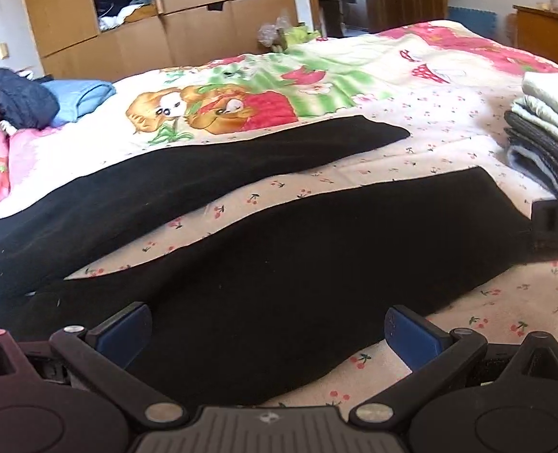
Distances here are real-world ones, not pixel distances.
Q1. The spot at column 74, row 71 from the spot at column 541, row 50, distance?
A1. 261.5cm

Q2. Tell me the distance from the viewpoint to the spot at column 271, row 201.
A2. 34.0cm

Q3. Judging from the image, how far is the spot at column 130, row 335 from the spot at column 32, row 296?
A3. 24.1cm

